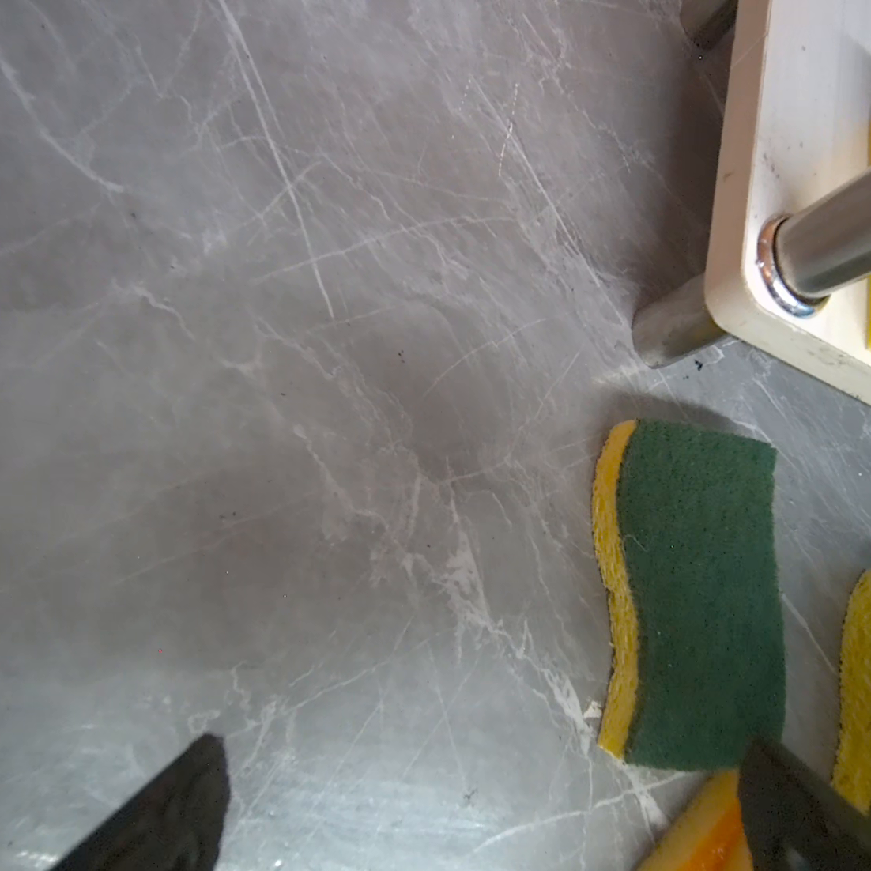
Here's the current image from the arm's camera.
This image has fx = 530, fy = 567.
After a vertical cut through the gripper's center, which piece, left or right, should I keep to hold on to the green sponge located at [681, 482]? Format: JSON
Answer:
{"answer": "right"}
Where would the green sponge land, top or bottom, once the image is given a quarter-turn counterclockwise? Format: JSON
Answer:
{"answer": "top"}
